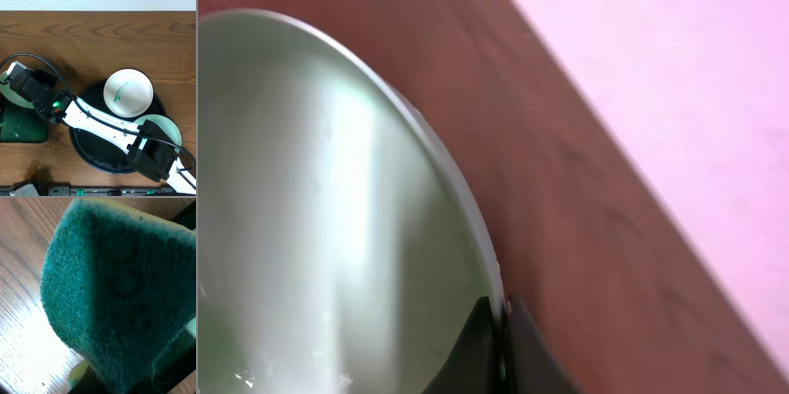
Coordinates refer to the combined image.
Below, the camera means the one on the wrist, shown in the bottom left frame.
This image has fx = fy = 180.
Kindly provide the distance between the surface at column 58, row 356 and the surface at column 177, row 350. Give it in meters.
0.186
For this image, determine the depth of the surface at column 177, row 350. Give it in meters.
0.279
From the camera, how far is the surface at column 38, row 206? Give it in meters.
0.255
camera to the surface at column 27, row 315 distance pls
Give it in meters.
0.271
